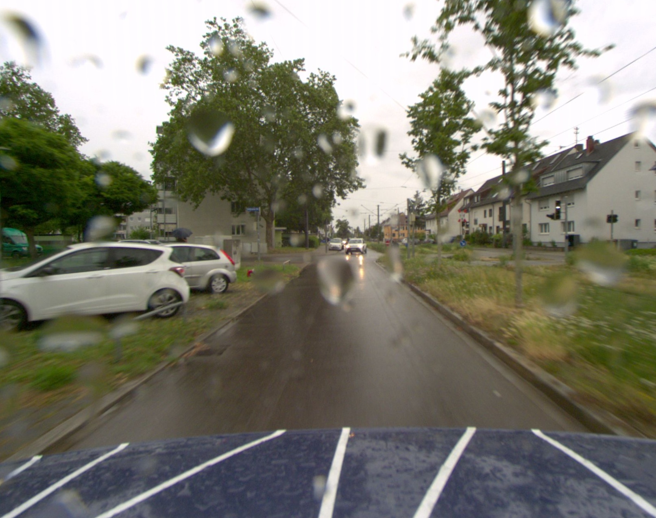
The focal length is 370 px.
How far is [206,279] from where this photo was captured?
34.0 ft

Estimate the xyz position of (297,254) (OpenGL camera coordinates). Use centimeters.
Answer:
(-282, 49, -3585)

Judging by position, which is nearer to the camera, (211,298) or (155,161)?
(211,298)

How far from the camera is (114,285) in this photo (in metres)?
6.98

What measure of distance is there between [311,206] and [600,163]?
93.7 feet

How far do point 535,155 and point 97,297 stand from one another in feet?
25.5

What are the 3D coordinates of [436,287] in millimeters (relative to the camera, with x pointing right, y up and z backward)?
(2903, -754, -9718)

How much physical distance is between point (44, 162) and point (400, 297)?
1097 cm

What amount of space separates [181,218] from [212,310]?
118ft

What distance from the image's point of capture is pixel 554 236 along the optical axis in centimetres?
3954

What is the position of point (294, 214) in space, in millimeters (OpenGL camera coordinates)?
(-5018, 6940, -56500)

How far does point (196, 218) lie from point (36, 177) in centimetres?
3193

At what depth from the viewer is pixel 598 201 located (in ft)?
110

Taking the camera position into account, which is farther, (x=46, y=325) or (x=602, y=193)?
(x=602, y=193)

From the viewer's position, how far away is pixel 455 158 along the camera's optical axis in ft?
33.7

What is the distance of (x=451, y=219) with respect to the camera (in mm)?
78372

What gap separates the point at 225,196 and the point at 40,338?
33274 mm

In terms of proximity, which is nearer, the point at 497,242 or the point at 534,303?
the point at 534,303

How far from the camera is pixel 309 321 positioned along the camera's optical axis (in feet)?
25.0

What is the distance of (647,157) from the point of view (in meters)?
33.2

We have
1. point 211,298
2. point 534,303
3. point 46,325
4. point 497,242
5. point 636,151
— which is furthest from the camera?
point 497,242

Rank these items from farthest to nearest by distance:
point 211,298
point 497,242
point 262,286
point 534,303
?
point 497,242 → point 262,286 → point 211,298 → point 534,303

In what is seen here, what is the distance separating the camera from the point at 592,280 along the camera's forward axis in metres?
11.9
